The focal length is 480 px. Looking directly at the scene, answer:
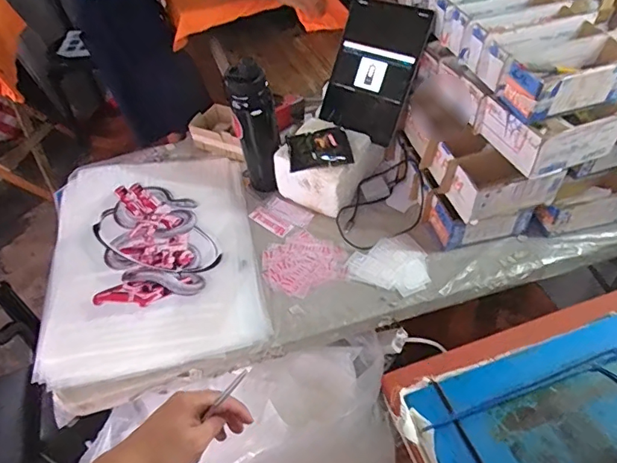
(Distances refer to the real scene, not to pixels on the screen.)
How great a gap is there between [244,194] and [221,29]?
72.7cm

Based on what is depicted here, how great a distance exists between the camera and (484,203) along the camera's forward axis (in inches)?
30.19

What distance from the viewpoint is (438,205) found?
85.2 centimetres

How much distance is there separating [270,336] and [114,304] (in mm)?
288

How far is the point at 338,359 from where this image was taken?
836 millimetres

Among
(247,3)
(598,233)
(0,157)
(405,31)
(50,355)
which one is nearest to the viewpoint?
(50,355)

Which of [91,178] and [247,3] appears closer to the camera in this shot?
[91,178]

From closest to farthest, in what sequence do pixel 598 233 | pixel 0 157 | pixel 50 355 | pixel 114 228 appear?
pixel 50 355
pixel 598 233
pixel 114 228
pixel 0 157

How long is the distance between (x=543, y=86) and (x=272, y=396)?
2.106 feet

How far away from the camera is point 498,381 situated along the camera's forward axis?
18.99 inches

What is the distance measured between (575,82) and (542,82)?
2.12 inches

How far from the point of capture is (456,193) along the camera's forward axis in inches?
31.80

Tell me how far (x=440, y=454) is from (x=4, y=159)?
2.682 meters

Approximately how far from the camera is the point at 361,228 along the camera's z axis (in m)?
0.915

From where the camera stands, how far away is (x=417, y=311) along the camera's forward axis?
81.4cm

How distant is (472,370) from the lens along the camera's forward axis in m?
0.495

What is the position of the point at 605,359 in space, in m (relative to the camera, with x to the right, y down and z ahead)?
(0.298, 0.128, 0.489)

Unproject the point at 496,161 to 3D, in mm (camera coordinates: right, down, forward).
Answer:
(311, -115, 802)

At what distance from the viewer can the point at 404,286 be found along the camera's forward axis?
80.7cm

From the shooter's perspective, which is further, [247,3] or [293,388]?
[247,3]

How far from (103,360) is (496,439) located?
1.965 feet

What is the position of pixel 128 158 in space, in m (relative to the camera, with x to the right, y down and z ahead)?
(-0.414, -0.168, 1.093)

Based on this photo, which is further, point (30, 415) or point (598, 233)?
point (30, 415)
